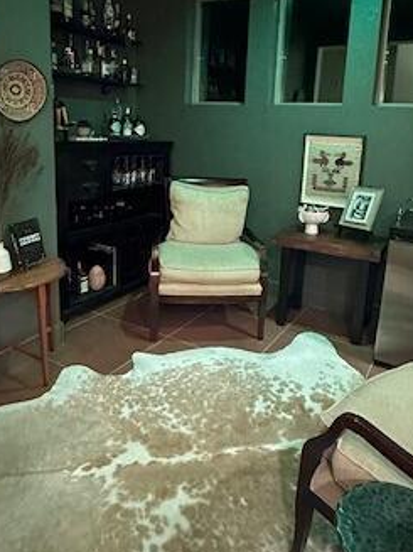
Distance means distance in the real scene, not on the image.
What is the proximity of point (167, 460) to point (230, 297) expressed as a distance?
1140 mm

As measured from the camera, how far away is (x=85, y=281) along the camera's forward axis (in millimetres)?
3280

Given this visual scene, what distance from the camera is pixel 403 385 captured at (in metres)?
1.57

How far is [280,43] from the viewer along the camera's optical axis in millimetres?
3166

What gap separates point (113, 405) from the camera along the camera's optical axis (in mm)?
2324

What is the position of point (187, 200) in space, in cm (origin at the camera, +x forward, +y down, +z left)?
(317, -59, 13)

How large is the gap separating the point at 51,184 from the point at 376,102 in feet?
7.45

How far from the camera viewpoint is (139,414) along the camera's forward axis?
2.27 metres

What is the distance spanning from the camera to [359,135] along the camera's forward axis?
3031 mm

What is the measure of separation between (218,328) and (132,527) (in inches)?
62.9

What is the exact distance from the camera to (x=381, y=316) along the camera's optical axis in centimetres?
268

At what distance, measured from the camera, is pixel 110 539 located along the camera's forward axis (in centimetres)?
167

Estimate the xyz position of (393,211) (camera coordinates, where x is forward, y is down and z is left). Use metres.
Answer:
(3.07, -0.49, -1.35)

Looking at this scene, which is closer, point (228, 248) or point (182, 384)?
point (182, 384)

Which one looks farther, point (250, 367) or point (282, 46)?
point (282, 46)

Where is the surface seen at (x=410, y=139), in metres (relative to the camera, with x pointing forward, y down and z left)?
(2.87, -0.96, -1.42)

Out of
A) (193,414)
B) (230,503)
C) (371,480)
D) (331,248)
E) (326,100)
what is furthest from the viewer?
(326,100)

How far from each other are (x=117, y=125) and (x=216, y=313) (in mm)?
1747

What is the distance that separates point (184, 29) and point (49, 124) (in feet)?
5.66

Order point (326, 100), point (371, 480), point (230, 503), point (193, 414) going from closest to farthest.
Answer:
point (371, 480)
point (230, 503)
point (193, 414)
point (326, 100)

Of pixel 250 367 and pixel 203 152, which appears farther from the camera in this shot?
pixel 203 152

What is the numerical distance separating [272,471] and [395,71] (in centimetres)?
294

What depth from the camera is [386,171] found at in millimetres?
3017
